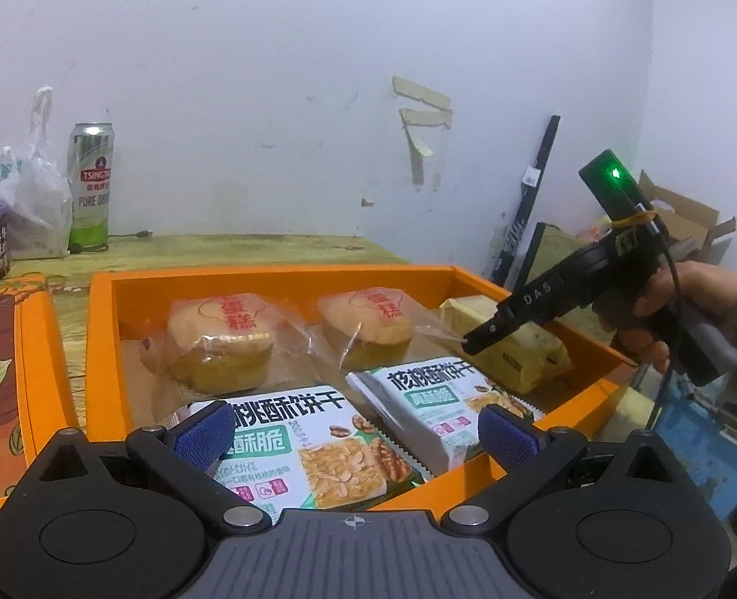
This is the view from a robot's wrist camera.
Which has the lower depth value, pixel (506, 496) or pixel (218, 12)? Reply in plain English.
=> Depth-wise, of pixel (506, 496) and pixel (218, 12), the nearer is pixel (506, 496).
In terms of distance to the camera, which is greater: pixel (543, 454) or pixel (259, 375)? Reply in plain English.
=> Looking at pixel (543, 454) and pixel (259, 375), the one further back is pixel (259, 375).
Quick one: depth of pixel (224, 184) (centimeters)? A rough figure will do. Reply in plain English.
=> In this image, the depth of pixel (224, 184) is roughly 54 cm.
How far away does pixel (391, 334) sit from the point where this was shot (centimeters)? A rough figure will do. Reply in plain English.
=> The distance from the camera to pixel (391, 334) is 27 cm.
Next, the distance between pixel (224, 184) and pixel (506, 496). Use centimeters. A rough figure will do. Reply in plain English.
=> The real-world distance between pixel (224, 184) and pixel (506, 496) is approximately 57 cm.
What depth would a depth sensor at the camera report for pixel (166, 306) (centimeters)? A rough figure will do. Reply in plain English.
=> Along the camera's viewing axis, pixel (166, 306) is 25 cm out.
